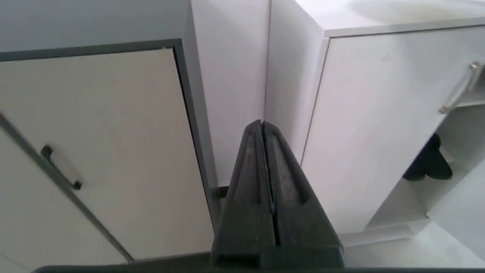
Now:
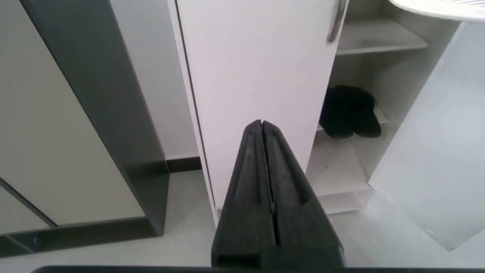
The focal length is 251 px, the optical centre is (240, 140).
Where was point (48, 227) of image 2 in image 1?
[126, 261]
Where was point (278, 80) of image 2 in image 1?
[386, 144]
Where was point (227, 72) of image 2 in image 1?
[345, 140]
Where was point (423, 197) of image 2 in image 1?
out of view
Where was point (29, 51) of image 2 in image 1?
[177, 130]
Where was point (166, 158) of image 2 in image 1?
[218, 184]
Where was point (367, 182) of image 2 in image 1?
[425, 214]
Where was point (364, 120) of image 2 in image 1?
[434, 163]
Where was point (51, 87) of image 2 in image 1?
[183, 156]
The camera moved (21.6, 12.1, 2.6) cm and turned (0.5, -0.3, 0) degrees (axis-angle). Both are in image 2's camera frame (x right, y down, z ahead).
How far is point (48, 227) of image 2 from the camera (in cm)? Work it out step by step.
In image 1: (126, 261)
Lens distortion: small
Without the rotation = (126, 261) rotated by (-0.5, 0.3, 0) degrees = (127, 263)
Disparity in x = 127 - 48 = 79 px
Pixels from centre = 127 - 240 = -113 px
Depth = (focal length · move right - pixels from centre · move ahead) / disparity = (251 · 21.6 - (-113) · 2.6) / 79 = (5421.6 - (-293.8)) / 79 = 5715.4 / 79 = 72.3 cm
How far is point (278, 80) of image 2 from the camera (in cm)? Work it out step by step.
In image 1: (386, 144)
Lens distortion: small
Without the rotation = (386, 144) rotated by (-0.5, 0.3, 0) degrees = (388, 146)
Disparity in x = 388 - 278 = 110 px
Pixels from centre = 388 - 240 = 148 px
Depth = (focal length · move right - pixels from centre · move ahead) / disparity = (251 · 21.6 - 148 · 2.6) / 110 = (5421.6 - 384.8) / 110 = 5036.8 / 110 = 45.8 cm
